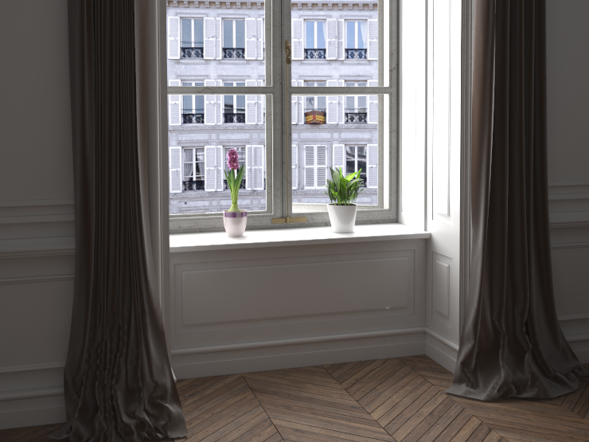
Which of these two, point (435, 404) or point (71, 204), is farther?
point (435, 404)

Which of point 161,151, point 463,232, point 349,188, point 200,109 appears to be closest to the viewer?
point 161,151

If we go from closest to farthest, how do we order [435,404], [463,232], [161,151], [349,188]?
[161,151], [435,404], [463,232], [349,188]

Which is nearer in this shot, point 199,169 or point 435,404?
point 435,404

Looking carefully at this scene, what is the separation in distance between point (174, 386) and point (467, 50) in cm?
214

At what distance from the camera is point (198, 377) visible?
145 inches

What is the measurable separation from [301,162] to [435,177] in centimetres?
325

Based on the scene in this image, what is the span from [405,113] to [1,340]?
8.10ft

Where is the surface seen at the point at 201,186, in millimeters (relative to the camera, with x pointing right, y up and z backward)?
(-904, 333, -6819)

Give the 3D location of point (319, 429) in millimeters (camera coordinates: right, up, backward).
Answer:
(104, -885, -3126)

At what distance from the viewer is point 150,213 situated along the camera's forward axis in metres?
3.12

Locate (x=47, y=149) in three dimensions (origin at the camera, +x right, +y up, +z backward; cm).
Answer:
(-107, 31, -299)

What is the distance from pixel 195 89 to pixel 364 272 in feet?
4.48

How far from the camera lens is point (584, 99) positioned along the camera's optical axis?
378 centimetres

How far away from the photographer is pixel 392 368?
3859 mm

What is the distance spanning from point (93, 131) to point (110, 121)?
0.09m

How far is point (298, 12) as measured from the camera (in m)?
6.79

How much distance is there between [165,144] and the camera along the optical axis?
10.3 feet

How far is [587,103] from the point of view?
379cm

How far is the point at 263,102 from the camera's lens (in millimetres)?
6852

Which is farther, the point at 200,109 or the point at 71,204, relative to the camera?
the point at 200,109

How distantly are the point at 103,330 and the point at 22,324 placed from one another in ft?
1.18

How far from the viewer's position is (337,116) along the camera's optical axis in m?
6.99
